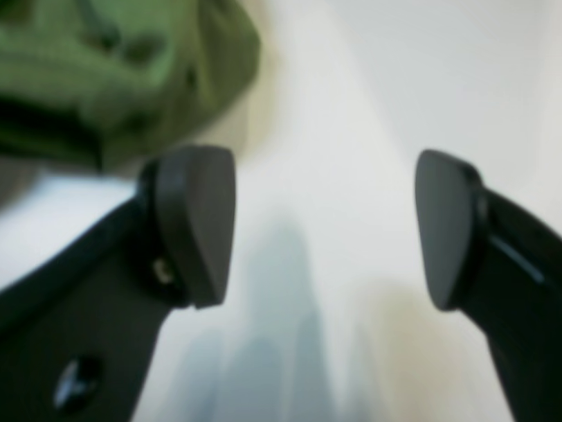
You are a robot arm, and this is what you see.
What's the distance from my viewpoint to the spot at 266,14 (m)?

0.232 metres.

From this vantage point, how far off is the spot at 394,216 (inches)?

6.8 inches.

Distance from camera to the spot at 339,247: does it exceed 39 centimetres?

No.

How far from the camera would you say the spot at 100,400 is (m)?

0.071 metres.

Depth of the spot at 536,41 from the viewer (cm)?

19.5 centimetres.

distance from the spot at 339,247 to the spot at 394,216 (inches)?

1.2 inches.

